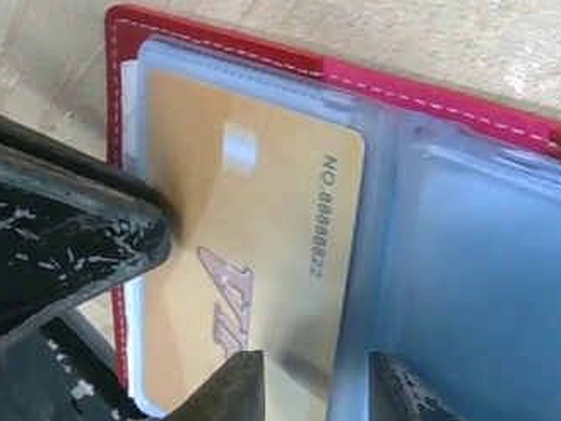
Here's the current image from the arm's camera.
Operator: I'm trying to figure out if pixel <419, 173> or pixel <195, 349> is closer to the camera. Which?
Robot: pixel <419, 173>
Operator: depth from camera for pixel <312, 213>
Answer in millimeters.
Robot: 140
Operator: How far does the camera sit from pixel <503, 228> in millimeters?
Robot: 116
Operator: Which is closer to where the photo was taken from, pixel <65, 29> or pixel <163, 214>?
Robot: pixel <163, 214>
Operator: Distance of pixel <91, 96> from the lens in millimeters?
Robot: 183
